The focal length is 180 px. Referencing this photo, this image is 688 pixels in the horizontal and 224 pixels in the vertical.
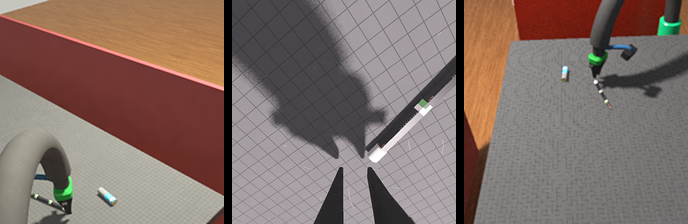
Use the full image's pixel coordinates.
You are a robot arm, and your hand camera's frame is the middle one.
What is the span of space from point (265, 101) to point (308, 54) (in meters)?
0.050

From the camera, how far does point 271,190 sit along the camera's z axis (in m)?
0.173

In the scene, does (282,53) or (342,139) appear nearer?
(282,53)

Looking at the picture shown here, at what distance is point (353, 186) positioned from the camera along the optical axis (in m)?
0.173

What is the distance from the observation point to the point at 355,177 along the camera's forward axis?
0.169 metres

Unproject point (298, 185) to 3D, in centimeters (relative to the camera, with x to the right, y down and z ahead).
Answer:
(-4.4, 7.0, 17.1)

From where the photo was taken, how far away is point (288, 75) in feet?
0.430

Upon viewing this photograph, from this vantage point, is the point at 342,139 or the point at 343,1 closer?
the point at 343,1

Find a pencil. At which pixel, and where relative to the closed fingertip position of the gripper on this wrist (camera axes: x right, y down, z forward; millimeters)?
[433, 96], offset (55, -61, -18)

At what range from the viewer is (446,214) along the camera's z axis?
19.1 cm

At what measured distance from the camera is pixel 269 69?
12.9 cm

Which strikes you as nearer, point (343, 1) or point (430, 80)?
point (343, 1)

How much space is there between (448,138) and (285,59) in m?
0.148

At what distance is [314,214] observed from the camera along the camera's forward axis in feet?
0.611

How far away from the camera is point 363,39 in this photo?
0.402 feet

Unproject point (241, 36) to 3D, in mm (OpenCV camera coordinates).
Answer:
(-69, -51, 120)

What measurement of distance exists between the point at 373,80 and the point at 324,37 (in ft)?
0.151

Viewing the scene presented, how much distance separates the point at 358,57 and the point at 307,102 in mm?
51
